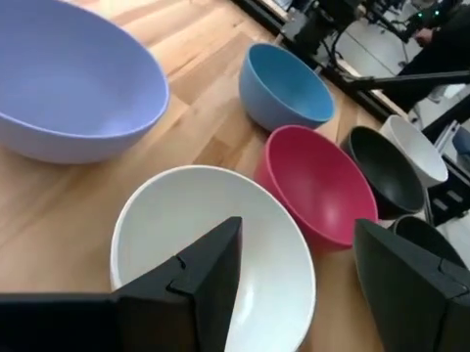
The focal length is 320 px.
> Hooking the red bowl near (307,172) and towing it leftward across the picture would take it which way, away from the centre or toward the centre?
A. away from the centre
B. toward the centre
B.
> If the red bowl near (307,172) were dragged vertically to the bottom of the photo, would the bottom-right quarter contain it?
A. yes
B. no
A.
> If this photo were flipped vertically, which side would the lavender bowl near (64,94) be on, right or left?
A. right
B. left
B.
